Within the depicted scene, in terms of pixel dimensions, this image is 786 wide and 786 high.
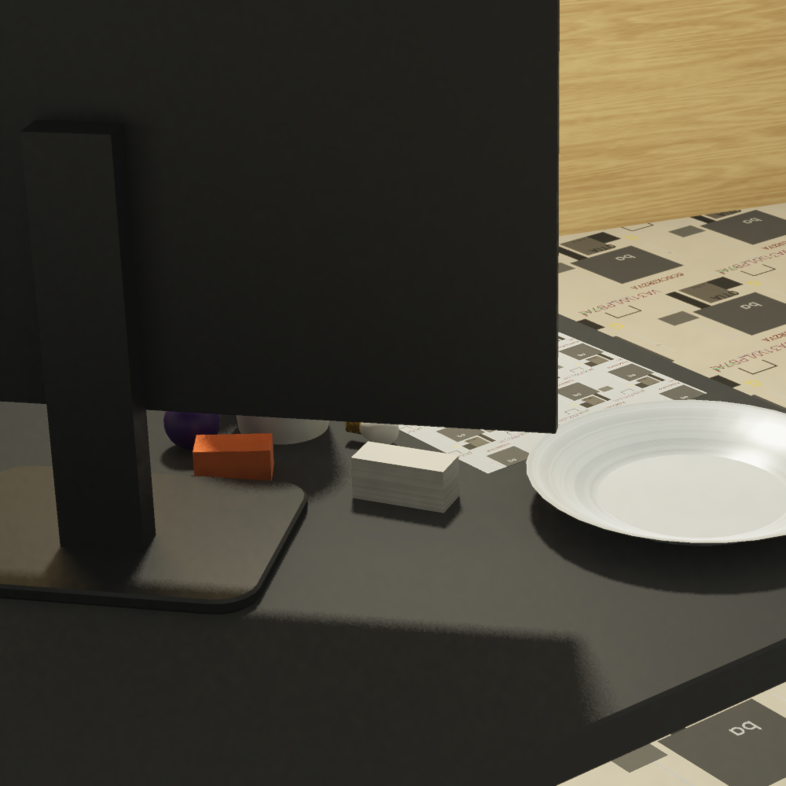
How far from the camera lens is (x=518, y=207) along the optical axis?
1.250 m

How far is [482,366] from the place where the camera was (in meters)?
1.293

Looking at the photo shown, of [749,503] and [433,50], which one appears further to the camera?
[749,503]

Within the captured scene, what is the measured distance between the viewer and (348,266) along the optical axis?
128.5 centimetres

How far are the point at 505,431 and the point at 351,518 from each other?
168 mm

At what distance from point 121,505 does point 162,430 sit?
212 millimetres

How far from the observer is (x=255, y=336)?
4.314ft

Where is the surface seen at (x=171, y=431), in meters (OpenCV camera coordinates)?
(-0.153, 0.027, 1.507)

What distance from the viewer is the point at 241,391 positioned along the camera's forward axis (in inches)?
52.42

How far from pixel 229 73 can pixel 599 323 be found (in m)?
2.573

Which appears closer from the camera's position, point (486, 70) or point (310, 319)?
point (486, 70)

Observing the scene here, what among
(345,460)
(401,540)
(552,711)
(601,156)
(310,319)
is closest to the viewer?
(552,711)

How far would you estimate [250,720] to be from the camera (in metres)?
1.194

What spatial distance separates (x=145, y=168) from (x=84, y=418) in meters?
0.160

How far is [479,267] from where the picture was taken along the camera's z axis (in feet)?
4.162

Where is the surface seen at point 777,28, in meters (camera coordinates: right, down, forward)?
(0.744, -0.704, 4.214)

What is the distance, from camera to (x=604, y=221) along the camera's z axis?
166.79 inches
